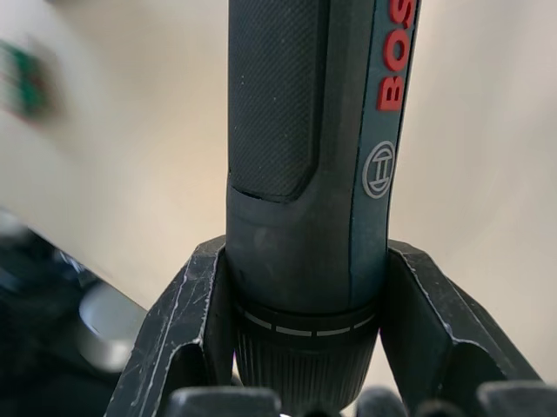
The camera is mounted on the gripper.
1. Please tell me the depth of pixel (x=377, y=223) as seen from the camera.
Approximately 6.9 cm.
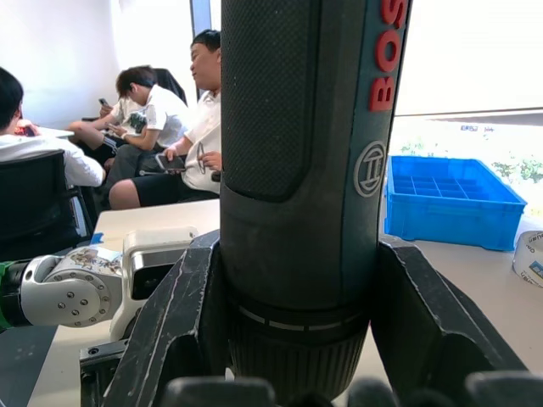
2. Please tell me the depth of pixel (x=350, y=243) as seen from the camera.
Approximately 6.7 cm.
